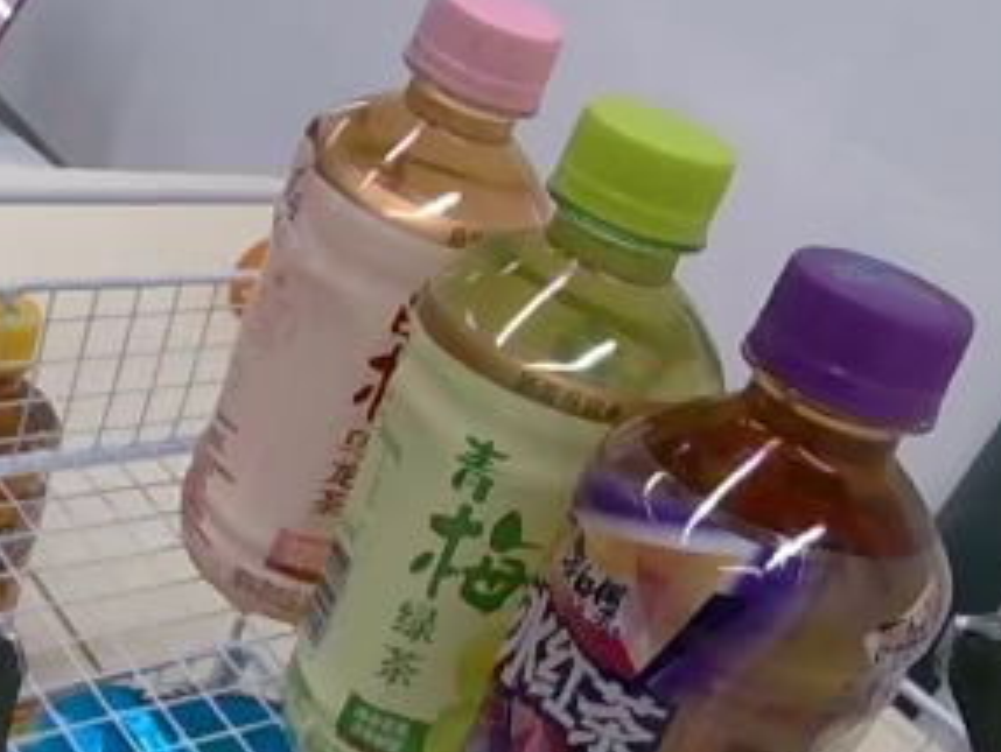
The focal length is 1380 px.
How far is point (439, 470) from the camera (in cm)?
24.9
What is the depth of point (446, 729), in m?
0.27
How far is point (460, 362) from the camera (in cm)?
24.3
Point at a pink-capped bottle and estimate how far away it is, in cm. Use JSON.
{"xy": [418, 176], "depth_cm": 28.7}
